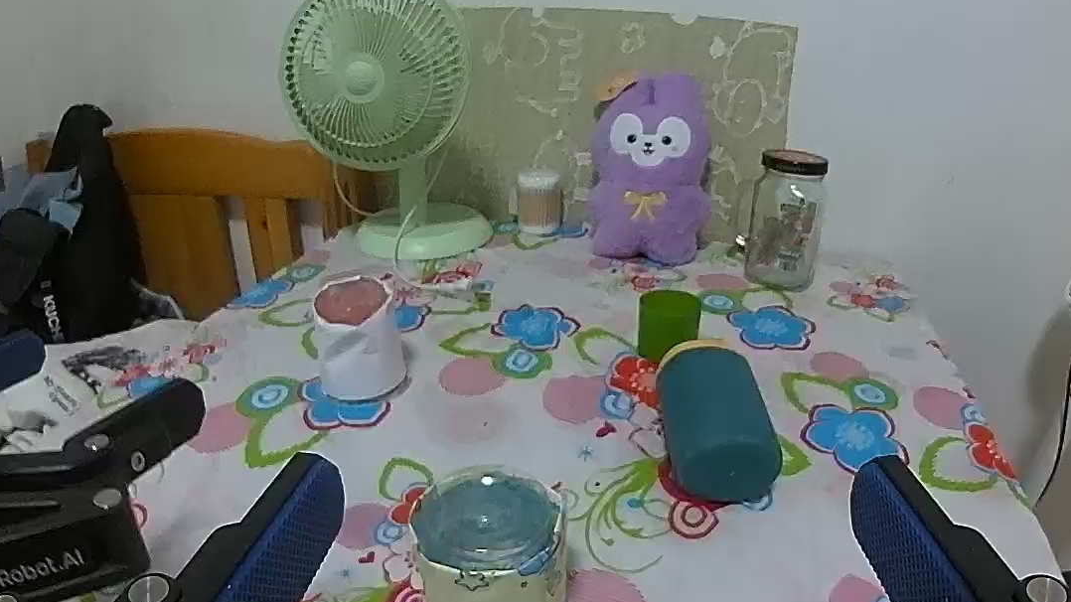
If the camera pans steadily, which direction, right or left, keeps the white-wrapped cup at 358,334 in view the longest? left
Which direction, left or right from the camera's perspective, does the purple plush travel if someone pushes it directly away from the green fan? right
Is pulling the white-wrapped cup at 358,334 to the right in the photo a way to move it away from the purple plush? no
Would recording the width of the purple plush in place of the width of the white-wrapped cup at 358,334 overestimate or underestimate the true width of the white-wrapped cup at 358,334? overestimate
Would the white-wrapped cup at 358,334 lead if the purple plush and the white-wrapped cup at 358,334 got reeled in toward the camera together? yes
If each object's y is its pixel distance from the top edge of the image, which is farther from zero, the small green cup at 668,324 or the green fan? the small green cup
